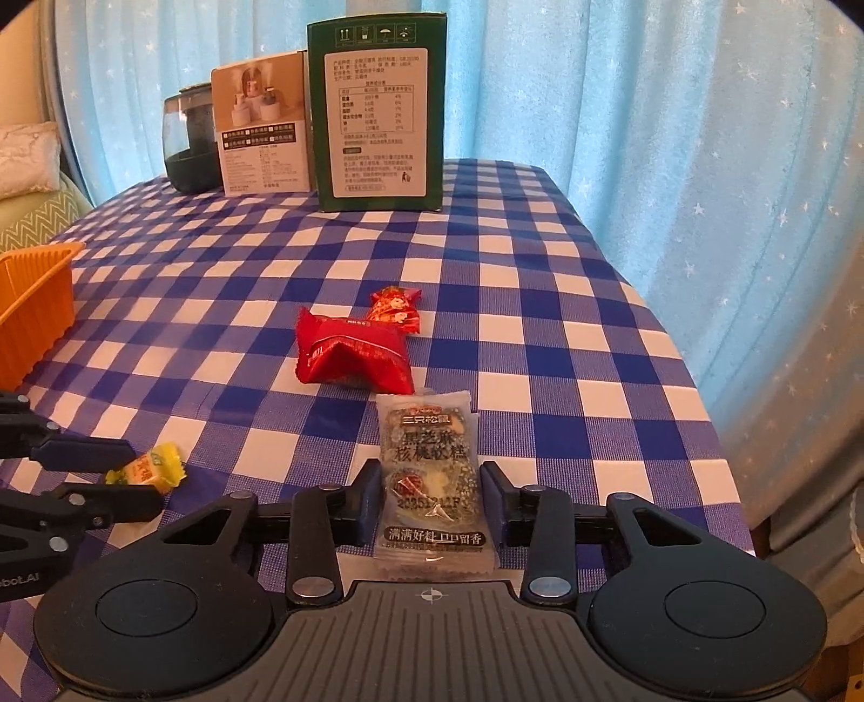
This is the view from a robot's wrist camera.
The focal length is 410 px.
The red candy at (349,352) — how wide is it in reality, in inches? 1.3 inches
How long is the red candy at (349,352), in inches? 2.2 inches
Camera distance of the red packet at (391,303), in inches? 9.4 inches
